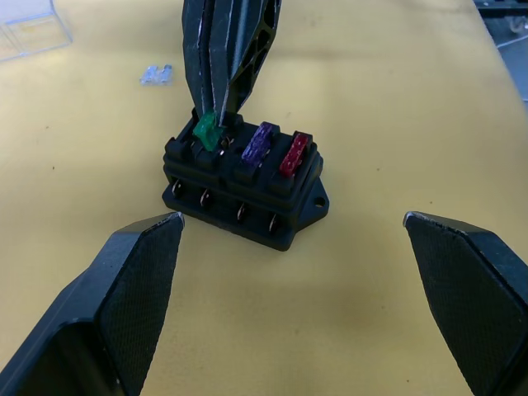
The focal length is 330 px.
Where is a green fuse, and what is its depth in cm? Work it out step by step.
Pixel: (206, 131)
Edge pixels: (198, 122), (220, 138)
Apparent size = sqrt((220 - 198)^2 + (138 - 122)^2) = 27 px
Real size ≈ 1.1 cm
Distance from the camera = focal length * real size / apparent size = 330 * 1.1 / 27 = 13.4 cm
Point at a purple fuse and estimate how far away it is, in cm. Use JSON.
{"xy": [259, 144], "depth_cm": 13.1}
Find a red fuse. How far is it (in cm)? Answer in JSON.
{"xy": [292, 160], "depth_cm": 12.7}
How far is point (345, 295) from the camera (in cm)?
13.4
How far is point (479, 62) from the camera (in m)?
0.209
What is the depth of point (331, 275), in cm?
14.0
